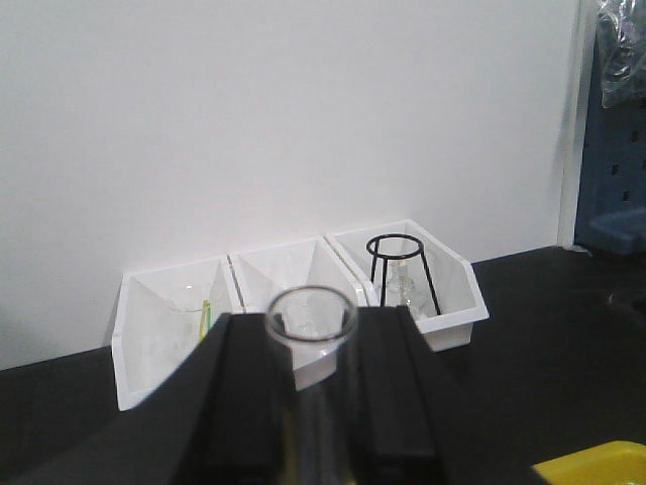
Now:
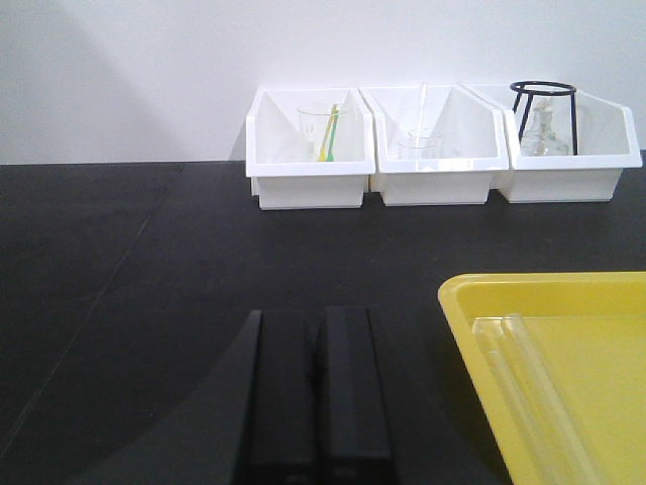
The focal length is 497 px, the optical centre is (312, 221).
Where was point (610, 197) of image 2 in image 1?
[468, 341]
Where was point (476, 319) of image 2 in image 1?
out of view
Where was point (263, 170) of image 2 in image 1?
[137, 398]
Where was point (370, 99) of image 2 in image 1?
[241, 276]
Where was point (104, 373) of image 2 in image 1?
out of view
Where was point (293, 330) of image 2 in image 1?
on the gripper
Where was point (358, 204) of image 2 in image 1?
hidden
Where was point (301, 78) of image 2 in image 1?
[168, 255]
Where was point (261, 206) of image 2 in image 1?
hidden
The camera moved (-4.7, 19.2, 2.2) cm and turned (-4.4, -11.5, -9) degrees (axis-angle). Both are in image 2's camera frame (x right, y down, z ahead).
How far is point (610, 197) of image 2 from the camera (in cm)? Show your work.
Match in image 1: (468, 341)
Lens distortion: small
Without the rotation = (468, 341) rotated by (4.4, 11.5, 9) degrees = (562, 342)
Shift in y = 342 - 197 = 145 px
Pixels from centre = 342 - 221 = 121 px
Depth = (focal length × move down - pixels from centre × move ahead) / shift = (497 × 19.2 - 121 × 2.2) / 145 = (9542.4 - 266.2) / 145 = 9276.2 / 145 = 64.0 cm
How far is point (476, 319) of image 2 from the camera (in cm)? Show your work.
Match in image 1: out of view, so can't triangulate
Depth by eye ≈ 41.7 cm
